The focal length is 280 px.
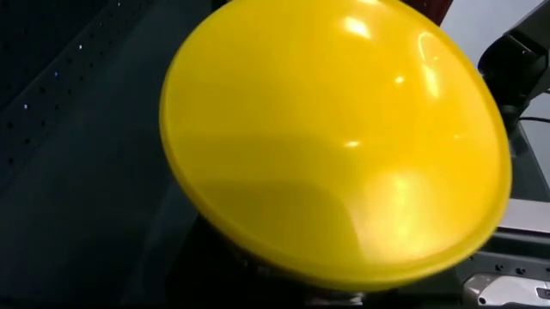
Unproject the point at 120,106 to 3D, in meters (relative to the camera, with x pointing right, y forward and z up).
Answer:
(-0.182, 0.335, 0.066)

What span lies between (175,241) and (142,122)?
15.0 cm

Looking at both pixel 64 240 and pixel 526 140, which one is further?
pixel 526 140

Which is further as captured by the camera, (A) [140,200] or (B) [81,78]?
(B) [81,78]

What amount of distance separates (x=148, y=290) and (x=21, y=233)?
0.13 m

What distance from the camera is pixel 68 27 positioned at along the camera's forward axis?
1.088 feet

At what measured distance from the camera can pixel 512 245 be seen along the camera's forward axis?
0.39 meters

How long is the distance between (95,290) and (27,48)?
0.825 ft

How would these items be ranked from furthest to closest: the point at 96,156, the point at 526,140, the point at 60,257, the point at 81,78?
the point at 526,140
the point at 81,78
the point at 96,156
the point at 60,257

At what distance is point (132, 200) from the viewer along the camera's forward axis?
0.27 meters

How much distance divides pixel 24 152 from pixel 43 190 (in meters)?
0.05

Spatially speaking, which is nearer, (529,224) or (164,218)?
(164,218)

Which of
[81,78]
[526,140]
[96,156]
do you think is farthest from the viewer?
[526,140]

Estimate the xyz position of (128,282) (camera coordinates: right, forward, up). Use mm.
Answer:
(-117, 227, -97)

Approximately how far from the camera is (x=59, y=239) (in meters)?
0.24

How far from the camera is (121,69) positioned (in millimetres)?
372

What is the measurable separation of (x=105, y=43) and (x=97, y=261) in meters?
0.30

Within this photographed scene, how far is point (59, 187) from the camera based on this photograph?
271mm

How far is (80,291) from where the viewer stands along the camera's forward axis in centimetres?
22.2

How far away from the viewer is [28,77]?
290mm

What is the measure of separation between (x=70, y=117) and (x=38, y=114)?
0.096 feet

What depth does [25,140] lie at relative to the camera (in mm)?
287

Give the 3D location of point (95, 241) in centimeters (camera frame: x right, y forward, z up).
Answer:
(-15.3, 24.4, -6.9)
